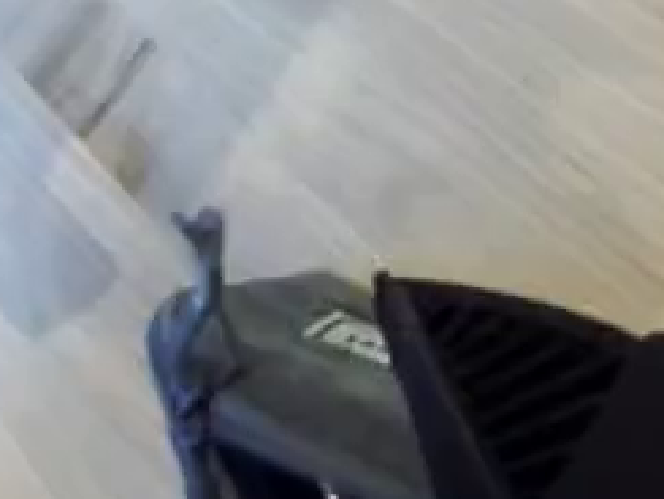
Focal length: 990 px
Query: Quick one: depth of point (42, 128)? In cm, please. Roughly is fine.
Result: 37 cm.
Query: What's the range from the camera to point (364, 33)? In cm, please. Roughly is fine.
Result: 33 cm.
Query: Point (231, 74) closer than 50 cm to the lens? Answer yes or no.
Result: Yes.
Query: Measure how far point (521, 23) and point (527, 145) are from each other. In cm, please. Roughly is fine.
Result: 4 cm.
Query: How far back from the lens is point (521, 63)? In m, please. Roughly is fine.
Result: 0.31 m.
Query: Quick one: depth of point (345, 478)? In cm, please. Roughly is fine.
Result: 23 cm.
